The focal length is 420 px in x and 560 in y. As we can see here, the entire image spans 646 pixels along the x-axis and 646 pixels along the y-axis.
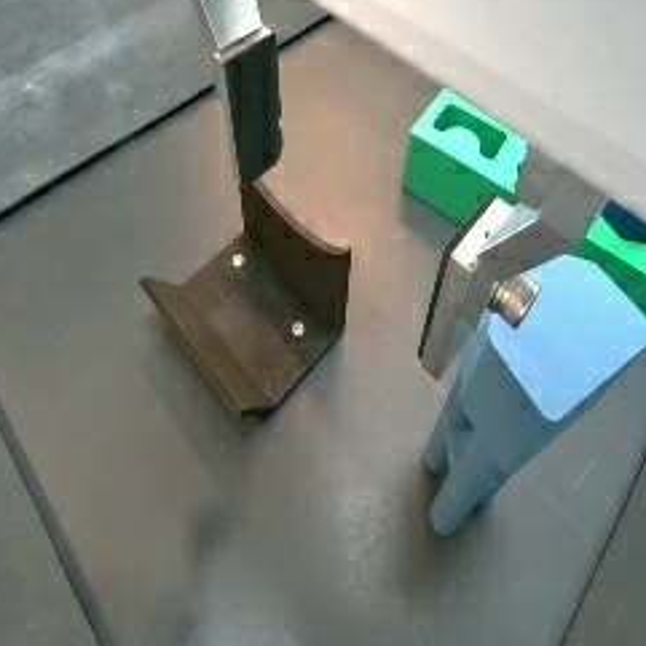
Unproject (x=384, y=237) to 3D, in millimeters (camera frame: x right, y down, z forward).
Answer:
(57, -60, 391)

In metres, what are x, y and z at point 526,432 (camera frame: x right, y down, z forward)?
(0.078, 0.032, 0.160)

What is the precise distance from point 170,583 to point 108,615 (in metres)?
0.037

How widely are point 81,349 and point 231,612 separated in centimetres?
19.5

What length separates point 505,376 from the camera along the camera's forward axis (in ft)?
0.525

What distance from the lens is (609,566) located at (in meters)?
0.255

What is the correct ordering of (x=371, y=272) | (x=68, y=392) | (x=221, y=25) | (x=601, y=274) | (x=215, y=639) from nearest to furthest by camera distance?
(x=221, y=25)
(x=601, y=274)
(x=215, y=639)
(x=68, y=392)
(x=371, y=272)

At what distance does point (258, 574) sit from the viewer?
26.0cm

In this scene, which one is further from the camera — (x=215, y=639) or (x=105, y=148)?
(x=105, y=148)

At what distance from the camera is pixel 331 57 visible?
1.730 ft

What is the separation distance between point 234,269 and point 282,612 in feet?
0.673

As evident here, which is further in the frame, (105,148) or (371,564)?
(105,148)

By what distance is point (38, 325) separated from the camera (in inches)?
13.27

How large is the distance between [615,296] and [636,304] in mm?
203

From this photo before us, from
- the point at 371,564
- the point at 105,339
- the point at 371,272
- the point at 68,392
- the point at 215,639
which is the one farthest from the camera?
the point at 371,272

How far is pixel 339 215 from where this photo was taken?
1.320ft

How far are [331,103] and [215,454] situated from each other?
0.334m

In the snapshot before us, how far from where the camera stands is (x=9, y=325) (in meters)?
0.336

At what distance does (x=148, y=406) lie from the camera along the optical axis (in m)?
0.309

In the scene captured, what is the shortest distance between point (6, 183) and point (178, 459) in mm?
276

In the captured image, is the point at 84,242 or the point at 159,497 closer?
the point at 159,497

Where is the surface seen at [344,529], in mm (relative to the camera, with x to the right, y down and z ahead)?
(14, 102, 274)

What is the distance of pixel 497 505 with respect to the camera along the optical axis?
283 millimetres
